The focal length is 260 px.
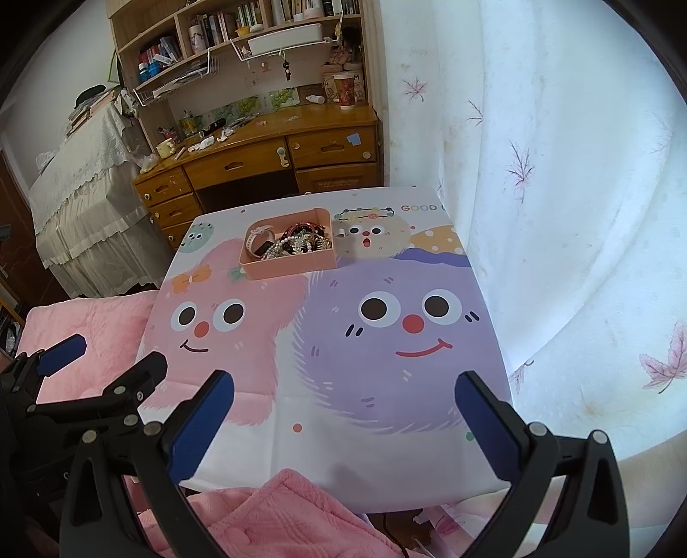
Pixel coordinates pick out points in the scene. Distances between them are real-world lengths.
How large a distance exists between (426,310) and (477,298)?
97 millimetres

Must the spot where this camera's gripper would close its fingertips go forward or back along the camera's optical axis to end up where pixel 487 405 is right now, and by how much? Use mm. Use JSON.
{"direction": "back", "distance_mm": 51}

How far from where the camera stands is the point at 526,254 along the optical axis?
0.25 m

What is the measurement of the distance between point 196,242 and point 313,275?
356 millimetres

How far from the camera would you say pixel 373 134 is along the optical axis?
0.85 m

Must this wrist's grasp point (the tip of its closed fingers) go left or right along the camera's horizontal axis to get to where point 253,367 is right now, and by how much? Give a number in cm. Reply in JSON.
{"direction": "left", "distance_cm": 14.0}

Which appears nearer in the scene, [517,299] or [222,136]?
[517,299]

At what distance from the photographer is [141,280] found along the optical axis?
133.4 centimetres

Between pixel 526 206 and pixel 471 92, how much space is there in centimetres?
24.9

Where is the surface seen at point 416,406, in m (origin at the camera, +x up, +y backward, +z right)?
(-0.147, -0.319, 0.095)

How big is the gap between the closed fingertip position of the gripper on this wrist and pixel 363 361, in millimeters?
245

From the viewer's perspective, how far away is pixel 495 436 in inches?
2.79

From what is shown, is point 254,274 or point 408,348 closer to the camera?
point 408,348

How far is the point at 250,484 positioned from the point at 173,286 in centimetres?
44.5

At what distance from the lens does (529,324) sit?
26.5cm

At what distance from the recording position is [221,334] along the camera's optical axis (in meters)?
0.42

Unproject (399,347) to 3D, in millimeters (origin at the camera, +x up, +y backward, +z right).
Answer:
(-75, -372, 79)

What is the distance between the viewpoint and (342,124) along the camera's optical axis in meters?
0.81

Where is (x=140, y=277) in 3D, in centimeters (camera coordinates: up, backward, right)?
(11.6, -132.3, -132.0)

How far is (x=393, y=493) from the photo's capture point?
25.5cm

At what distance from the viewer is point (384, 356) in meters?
0.37

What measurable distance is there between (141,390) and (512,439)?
0.538ft

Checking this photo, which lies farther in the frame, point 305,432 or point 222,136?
point 222,136

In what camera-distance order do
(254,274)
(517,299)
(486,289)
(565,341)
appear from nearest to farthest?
(565,341)
(517,299)
(486,289)
(254,274)

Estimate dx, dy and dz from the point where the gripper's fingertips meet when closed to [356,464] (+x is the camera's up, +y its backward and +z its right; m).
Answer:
(-0.177, -0.155, 0.014)

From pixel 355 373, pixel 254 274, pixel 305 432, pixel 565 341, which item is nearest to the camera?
pixel 565 341

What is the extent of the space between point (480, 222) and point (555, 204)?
0.18m
